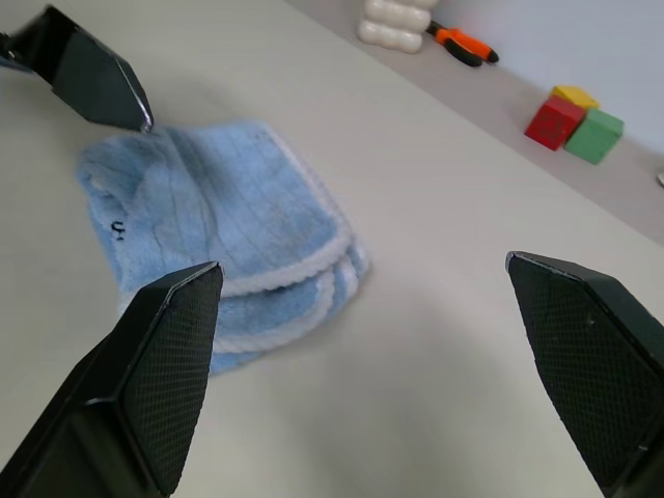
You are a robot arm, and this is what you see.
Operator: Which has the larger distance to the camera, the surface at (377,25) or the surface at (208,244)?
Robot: It would be the surface at (377,25).
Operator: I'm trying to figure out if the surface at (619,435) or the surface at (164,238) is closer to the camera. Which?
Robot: The surface at (619,435) is the nearer one.
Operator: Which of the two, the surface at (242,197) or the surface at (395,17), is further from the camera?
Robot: The surface at (395,17) is further away.
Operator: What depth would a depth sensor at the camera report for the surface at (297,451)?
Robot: The depth is 17.4cm.
